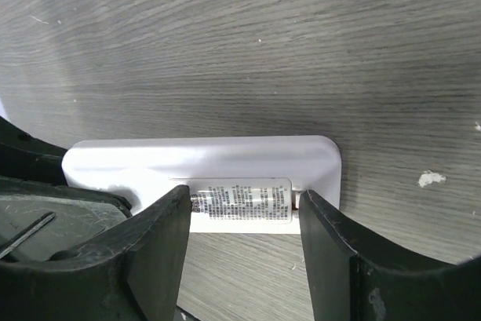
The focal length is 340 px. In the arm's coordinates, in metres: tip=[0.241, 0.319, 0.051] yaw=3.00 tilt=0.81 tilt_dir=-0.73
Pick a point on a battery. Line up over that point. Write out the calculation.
Battery: pixel (242, 202)
Going straight down, the gripper lands at: (244, 195)
Offset right in the image ≈ 0.000 m
Offset up in the image ≈ -0.002 m
Image right, in the arm's axes = (cos(yaw), sin(yaw)) = (cos(3.00), sin(3.00)) = (-0.990, 0.141)
Image up, in the arm's axes = (-sin(yaw), cos(yaw)) = (-0.141, -0.990)
Move = offset right × image right + offset up × image up = 0.000 × (-0.990, 0.141) + (-0.002) × (-0.141, -0.990) = (0.000, 0.002) m
Target = tip + move = (0.241, 0.319) + (0.000, 0.002) = (0.241, 0.321) m
Length of the move = √(0.000² + 0.002²) = 0.002 m
Lined up already (within 0.02 m)? 0.002 < 0.02, so yes
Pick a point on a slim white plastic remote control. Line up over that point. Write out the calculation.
Slim white plastic remote control: pixel (208, 165)
Going straight down, the gripper lands at: (244, 195)
Offset right in the image ≈ -0.016 m
Offset up in the image ≈ 0.012 m
Image right, in the arm's axes = (cos(yaw), sin(yaw)) = (cos(3.00), sin(3.00)) = (-0.990, 0.141)
Image up, in the arm's axes = (-sin(yaw), cos(yaw)) = (-0.141, -0.990)
Move = offset right × image right + offset up × image up = -0.016 × (-0.990, 0.141) + 0.012 × (-0.141, -0.990) = (0.014, -0.014) m
Target = tip + move = (0.241, 0.319) + (0.014, -0.014) = (0.255, 0.305) m
Length of the move = √(0.014² + (-0.014)²) = 0.01980 m
Lined up already (within 0.02 m)? 0.01980 < 0.02, so yes
